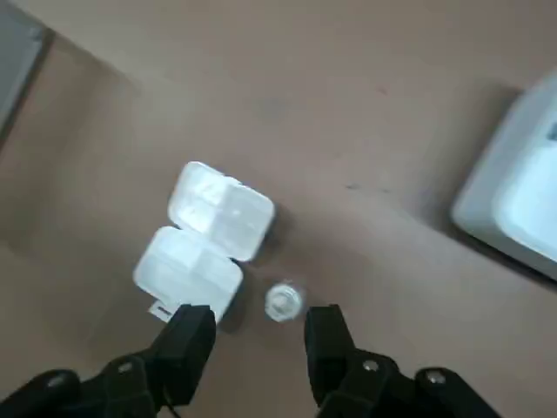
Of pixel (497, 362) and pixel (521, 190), pixel (497, 362) is lower.
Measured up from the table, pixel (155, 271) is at 1.9 centimetres.
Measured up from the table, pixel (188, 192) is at 1.6 centimetres.
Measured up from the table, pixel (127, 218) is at 0.0 centimetres.
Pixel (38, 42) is 1.6 centimetres above the table.
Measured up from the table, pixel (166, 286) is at 2.0 centimetres.
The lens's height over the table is 35.5 centimetres.
